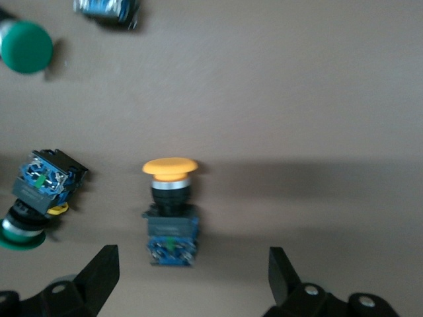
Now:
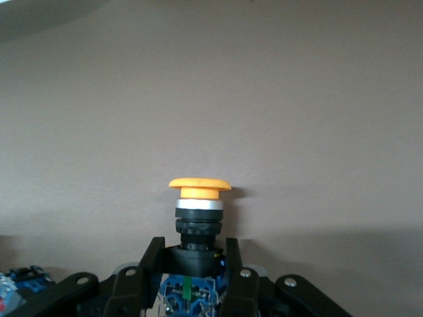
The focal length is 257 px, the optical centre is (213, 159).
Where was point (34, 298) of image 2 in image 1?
on the gripper
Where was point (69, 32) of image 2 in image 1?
out of view
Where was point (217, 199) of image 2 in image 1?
moved
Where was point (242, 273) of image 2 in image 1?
on the gripper
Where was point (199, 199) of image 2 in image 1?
moved
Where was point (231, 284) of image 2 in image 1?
on the gripper
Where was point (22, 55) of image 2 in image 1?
out of view
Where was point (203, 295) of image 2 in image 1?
moved
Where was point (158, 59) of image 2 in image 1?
out of view
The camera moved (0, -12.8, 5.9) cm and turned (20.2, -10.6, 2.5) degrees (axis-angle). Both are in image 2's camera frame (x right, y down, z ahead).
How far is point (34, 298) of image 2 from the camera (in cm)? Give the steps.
Match in image 1: it moves with the camera, so can't triangulate
Estimated depth: about 9.9 cm
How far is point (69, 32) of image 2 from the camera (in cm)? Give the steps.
Match in image 1: out of view, so can't triangulate
Estimated depth: about 25.3 cm
